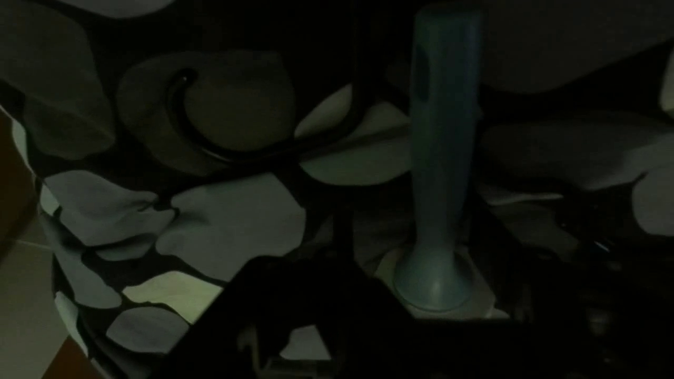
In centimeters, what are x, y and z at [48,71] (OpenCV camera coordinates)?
(-13.3, -5.5, 17.7)

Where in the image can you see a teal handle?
[445,131]

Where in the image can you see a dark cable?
(263, 153)

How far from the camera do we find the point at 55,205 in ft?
0.80

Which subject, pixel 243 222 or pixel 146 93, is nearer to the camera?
pixel 146 93

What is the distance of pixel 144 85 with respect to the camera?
0.562ft

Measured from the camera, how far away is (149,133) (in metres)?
0.19

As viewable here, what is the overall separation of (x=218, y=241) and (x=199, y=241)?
0.01m

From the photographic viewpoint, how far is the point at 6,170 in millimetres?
1034

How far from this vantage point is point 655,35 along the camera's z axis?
143mm

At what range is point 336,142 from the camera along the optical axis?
182 millimetres

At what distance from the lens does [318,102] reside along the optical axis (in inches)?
6.73

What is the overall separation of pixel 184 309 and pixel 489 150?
9.38 inches

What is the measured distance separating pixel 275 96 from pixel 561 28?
11.6 centimetres

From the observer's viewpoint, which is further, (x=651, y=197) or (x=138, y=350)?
(x=138, y=350)

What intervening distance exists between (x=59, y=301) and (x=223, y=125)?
0.45 meters

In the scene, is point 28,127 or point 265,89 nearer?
point 265,89

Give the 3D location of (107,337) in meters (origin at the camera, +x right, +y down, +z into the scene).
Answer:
(-0.222, 0.140, 0.370)

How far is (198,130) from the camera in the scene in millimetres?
185
